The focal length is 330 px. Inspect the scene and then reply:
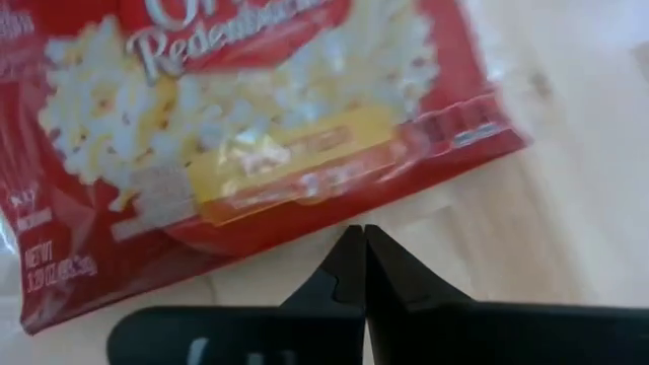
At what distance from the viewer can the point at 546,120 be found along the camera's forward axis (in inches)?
5.22

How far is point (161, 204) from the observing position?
0.091 meters

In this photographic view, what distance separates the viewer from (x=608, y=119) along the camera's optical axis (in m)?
0.138

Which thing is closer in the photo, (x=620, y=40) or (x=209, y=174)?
(x=209, y=174)

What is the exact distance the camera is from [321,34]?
0.333 feet

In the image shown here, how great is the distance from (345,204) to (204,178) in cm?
4.1

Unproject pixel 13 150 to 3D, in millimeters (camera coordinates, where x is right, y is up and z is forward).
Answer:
(-90, 10, 93)

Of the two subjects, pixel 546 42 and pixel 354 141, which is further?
pixel 546 42

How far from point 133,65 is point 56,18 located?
0.028m

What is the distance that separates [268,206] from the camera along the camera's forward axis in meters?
0.094

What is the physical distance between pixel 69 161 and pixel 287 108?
64mm

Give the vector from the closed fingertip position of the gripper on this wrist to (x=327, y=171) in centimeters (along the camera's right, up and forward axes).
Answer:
(-1.1, 2.2, -1.3)

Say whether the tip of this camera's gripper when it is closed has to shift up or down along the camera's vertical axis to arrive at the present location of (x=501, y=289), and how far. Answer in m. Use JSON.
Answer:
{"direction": "down", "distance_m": 0.019}

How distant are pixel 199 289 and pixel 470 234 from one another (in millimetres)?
95

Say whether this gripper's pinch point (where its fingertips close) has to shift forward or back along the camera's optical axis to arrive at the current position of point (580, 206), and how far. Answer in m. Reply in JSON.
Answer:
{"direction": "forward", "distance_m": 0.021}

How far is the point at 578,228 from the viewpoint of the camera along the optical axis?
12.9cm

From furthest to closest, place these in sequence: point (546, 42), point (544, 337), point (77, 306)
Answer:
point (546, 42) > point (77, 306) > point (544, 337)

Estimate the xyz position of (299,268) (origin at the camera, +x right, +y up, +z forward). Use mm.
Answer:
(-9, -27, 110)

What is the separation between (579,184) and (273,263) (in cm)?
12.4

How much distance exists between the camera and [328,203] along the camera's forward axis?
0.319ft

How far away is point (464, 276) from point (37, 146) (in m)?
0.141

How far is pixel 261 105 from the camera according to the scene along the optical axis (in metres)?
0.096

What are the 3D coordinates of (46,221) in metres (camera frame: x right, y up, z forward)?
(-0.079, -0.010, 0.092)

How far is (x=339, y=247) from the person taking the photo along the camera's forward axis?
3.43 inches

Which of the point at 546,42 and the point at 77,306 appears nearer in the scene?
the point at 77,306

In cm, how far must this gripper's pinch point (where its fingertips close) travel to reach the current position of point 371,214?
1.2

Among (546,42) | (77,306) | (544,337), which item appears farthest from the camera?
(546,42)
